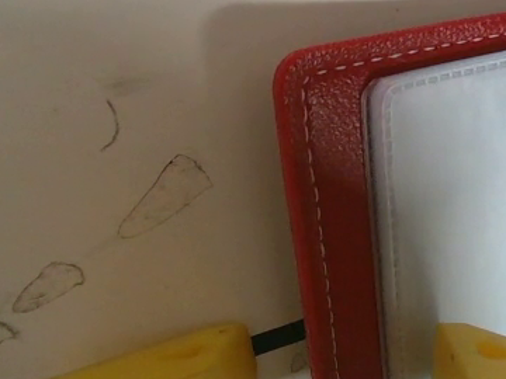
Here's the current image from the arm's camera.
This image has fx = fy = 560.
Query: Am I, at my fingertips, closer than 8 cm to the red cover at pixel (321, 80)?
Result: yes
